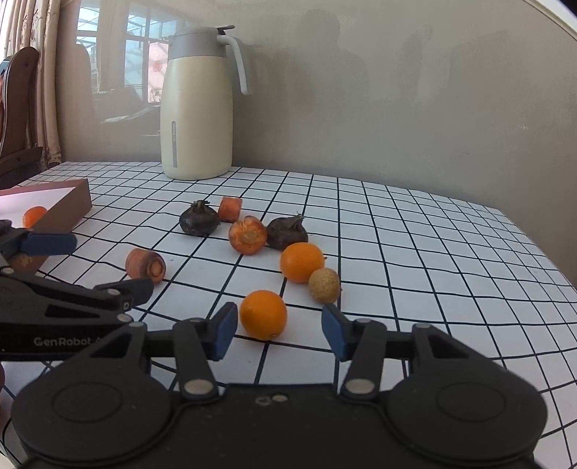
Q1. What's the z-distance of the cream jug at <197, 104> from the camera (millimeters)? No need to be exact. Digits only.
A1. 391

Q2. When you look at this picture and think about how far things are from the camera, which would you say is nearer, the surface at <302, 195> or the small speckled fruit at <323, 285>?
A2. small speckled fruit at <323, 285>

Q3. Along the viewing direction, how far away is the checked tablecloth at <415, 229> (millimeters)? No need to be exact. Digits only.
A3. 347

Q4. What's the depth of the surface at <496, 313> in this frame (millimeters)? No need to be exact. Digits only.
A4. 203

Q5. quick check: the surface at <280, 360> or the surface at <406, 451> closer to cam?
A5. surface at <406, 451>

